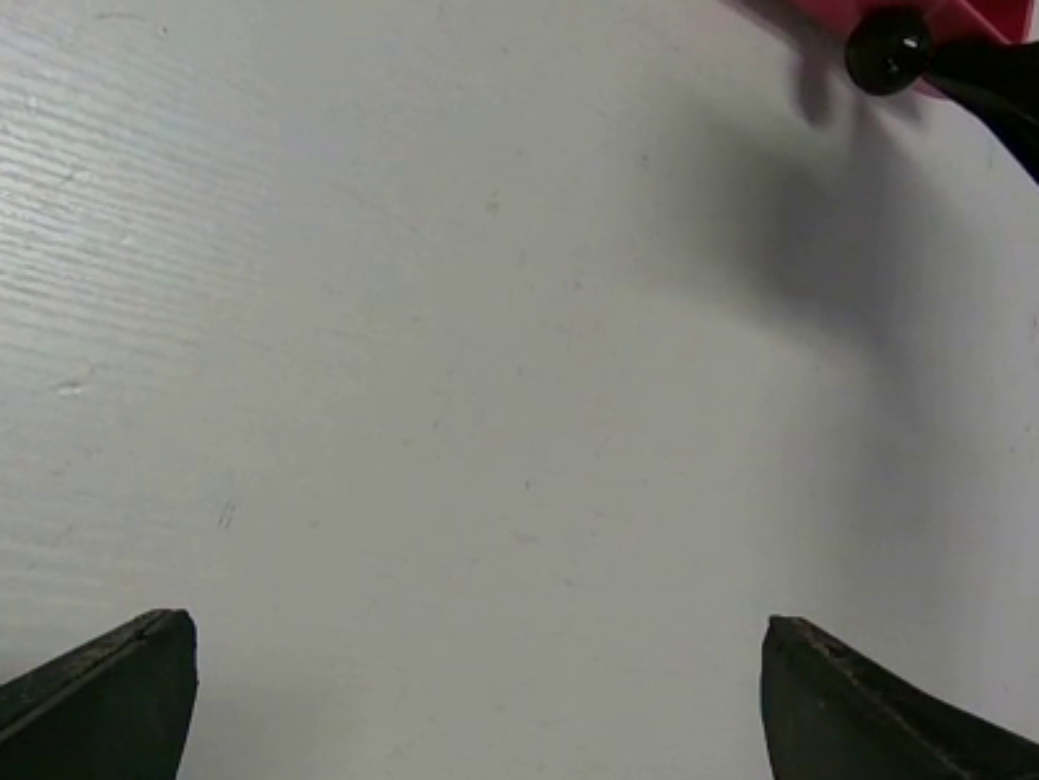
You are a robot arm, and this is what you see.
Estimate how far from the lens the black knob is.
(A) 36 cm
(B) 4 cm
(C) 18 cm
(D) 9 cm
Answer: (A) 36 cm
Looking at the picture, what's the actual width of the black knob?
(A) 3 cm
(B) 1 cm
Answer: (A) 3 cm
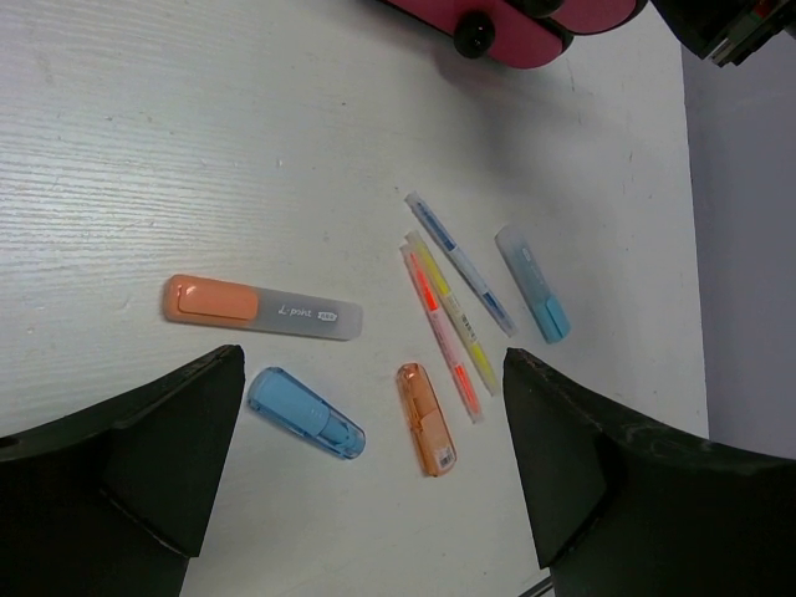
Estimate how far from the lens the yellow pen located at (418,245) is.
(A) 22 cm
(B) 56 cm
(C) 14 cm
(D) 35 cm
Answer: (D) 35 cm
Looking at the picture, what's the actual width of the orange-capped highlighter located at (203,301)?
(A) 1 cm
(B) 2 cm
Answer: (B) 2 cm
